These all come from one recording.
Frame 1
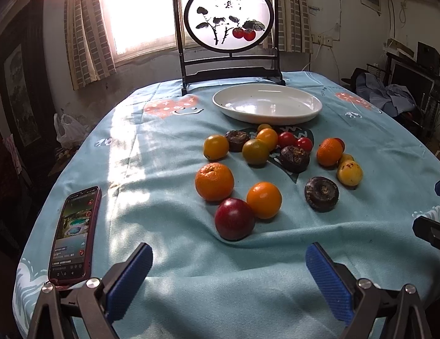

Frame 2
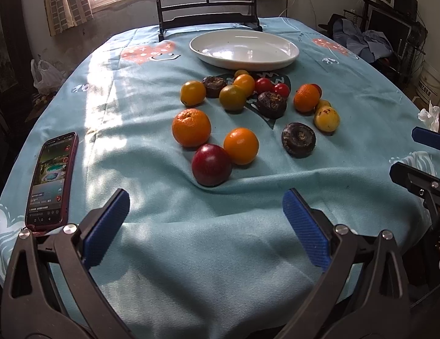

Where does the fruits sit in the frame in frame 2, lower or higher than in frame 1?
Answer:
higher
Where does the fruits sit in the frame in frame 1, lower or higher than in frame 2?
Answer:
lower
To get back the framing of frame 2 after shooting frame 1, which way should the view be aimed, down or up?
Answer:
down
